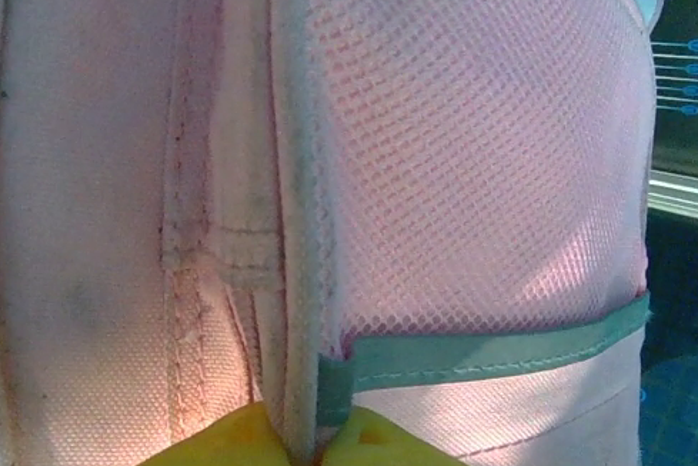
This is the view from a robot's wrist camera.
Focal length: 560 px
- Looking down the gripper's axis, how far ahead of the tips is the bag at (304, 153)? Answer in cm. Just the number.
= 0.5
